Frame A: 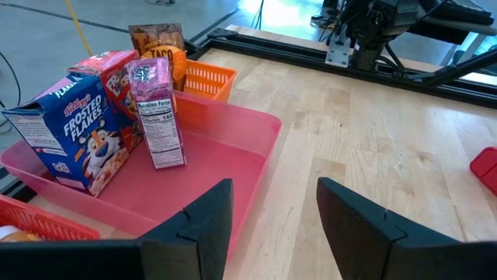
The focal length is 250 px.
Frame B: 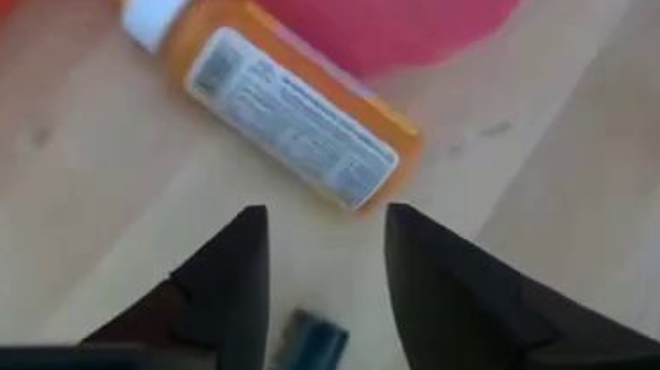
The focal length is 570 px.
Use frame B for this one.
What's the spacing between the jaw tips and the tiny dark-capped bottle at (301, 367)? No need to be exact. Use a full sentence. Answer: The distance from the fingertips to the tiny dark-capped bottle at (301, 367) is 76 mm.
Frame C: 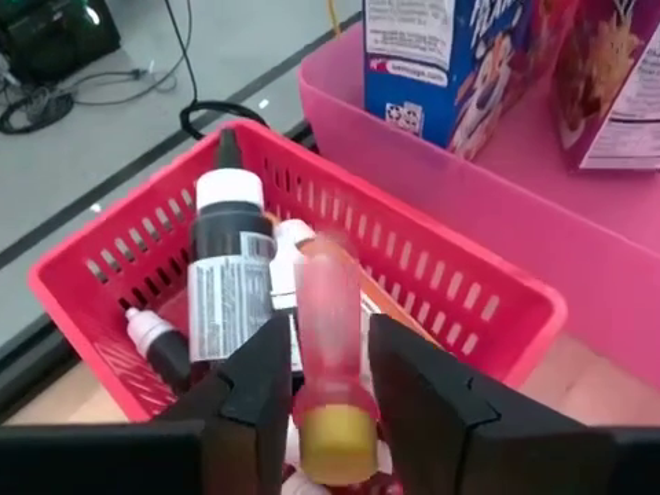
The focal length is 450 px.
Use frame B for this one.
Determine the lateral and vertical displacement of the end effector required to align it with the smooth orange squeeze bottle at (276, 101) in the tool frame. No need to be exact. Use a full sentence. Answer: In the wrist camera view, aligning the jaws with the smooth orange squeeze bottle at (276, 101) takes a move of 8 mm left and 4 mm up.
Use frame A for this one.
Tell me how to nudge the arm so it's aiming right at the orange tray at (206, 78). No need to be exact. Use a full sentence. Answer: To point right at the orange tray at (206, 78), I need to shift 90 mm left and 10 mm up.
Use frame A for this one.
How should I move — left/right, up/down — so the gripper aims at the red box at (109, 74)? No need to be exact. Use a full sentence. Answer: You point straight at the red box at (109, 74) after moving 165 mm left and 32 mm up.
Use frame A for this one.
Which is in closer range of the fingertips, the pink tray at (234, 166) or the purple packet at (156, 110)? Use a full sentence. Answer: Of the purple packet at (156, 110) and the pink tray at (234, 166), the fingertips are closer to the purple packet.
